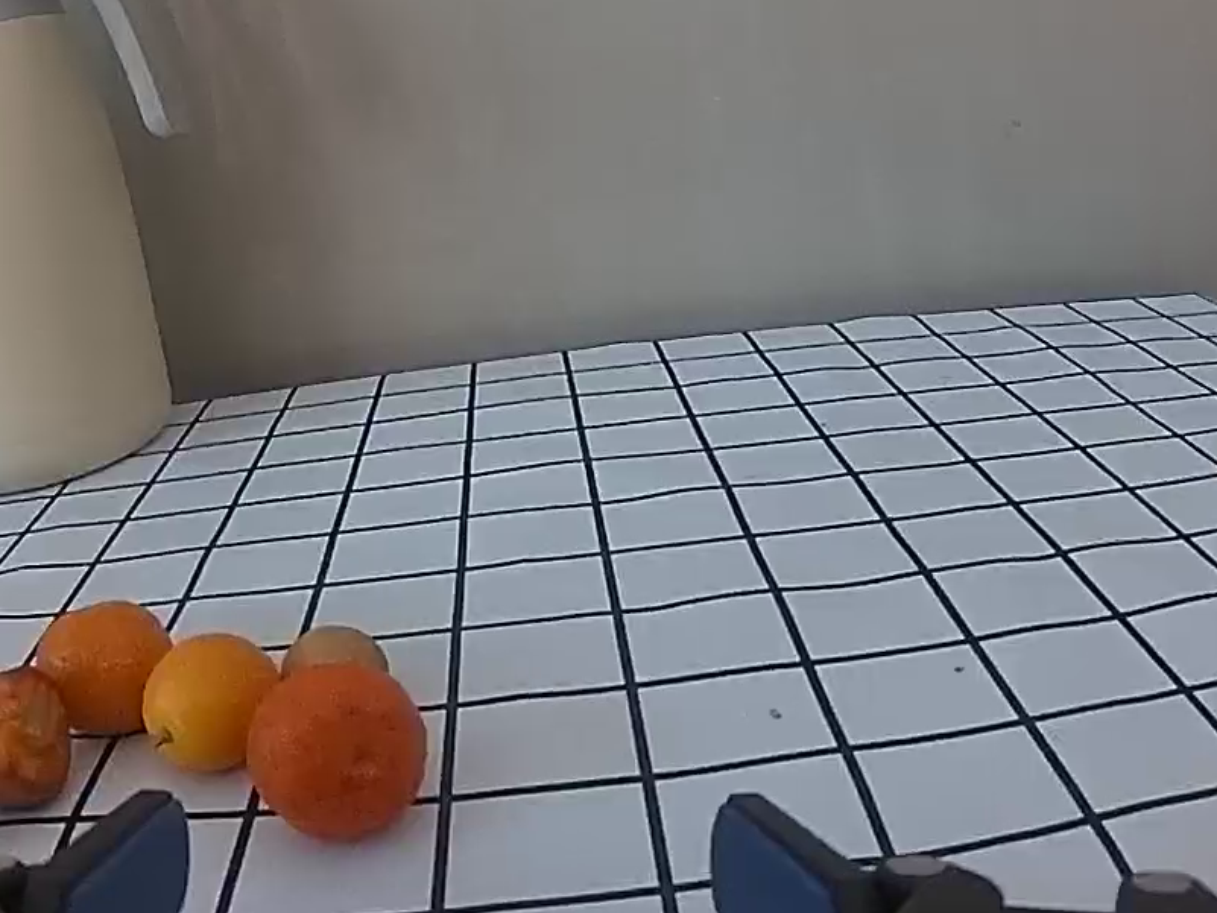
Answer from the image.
Where would the orange at (341, 743) land, bottom or top, once the image is given a quarter-turn clockwise?
=> Top.
If a zoomed-in crop is centered on the small brown fruit at (3, 743) and I want it on the orange at (341, 743) instead, which way do I slide the crop, right or left?
=> Right.
